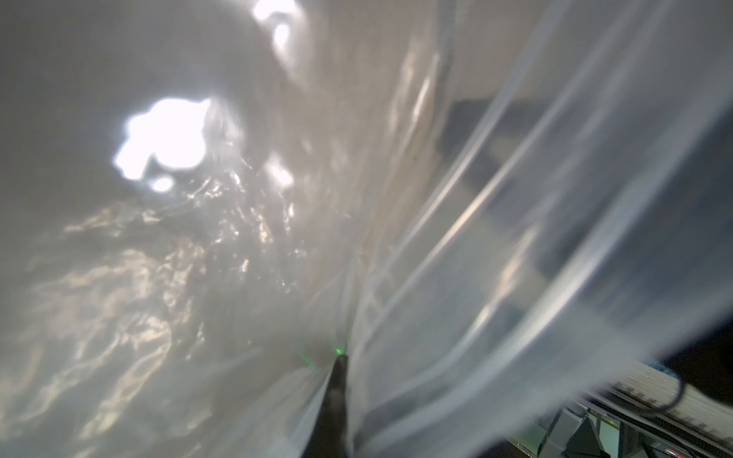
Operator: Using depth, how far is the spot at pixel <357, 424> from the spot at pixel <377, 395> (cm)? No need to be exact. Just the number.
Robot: 8
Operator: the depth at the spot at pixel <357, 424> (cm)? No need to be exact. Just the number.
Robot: 7
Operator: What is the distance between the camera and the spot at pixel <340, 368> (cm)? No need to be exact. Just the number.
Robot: 8
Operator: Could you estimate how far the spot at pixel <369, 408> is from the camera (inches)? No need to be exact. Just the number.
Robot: 3
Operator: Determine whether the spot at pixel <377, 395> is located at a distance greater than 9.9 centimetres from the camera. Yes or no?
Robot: yes
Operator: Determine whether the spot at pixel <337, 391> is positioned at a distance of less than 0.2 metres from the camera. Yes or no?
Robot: yes
